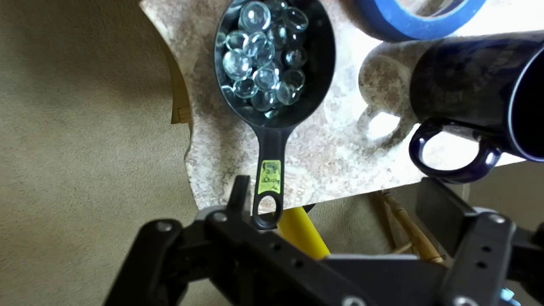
Suppose the image were accidentally flipped horizontally. Would the dark mug then show up to the left or right of the black measuring cup? Left
To widen the gap between the dark mug and the black measuring cup by nudging only the black measuring cup, which side of the black measuring cup do you touch, right or left, in the camera's view? Right
